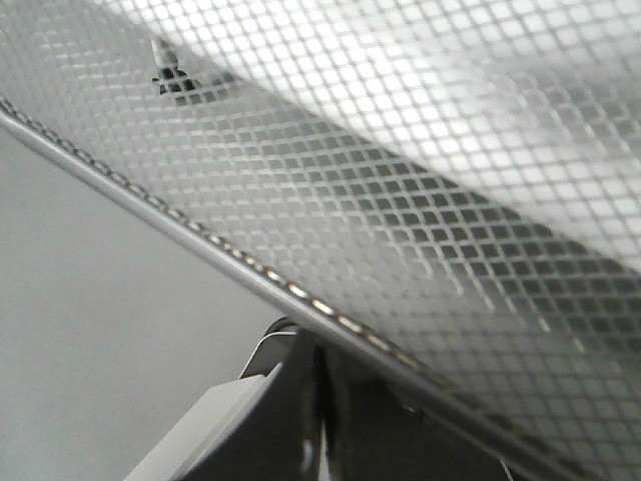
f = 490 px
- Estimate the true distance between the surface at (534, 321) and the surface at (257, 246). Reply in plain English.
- Taking depth into account, the surface at (534, 321) and the surface at (257, 246) are 3.3 in apart.
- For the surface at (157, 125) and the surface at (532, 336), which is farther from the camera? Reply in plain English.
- Between the surface at (532, 336) and the surface at (157, 125), the one that lies farther from the camera is the surface at (157, 125).
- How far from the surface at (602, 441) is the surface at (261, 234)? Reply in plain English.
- Going straight from the surface at (261, 234) to the surface at (602, 441) covers 4.2 in.
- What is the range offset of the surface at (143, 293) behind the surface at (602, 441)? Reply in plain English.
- The depth gap between the surface at (602, 441) and the farther surface at (143, 293) is 37.2 in.
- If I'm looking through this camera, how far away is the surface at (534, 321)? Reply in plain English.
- From the viewpoint of this photo, the surface at (534, 321) is 5.6 in away.
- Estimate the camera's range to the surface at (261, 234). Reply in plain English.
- The surface at (261, 234) is at a depth of 6.1 in.
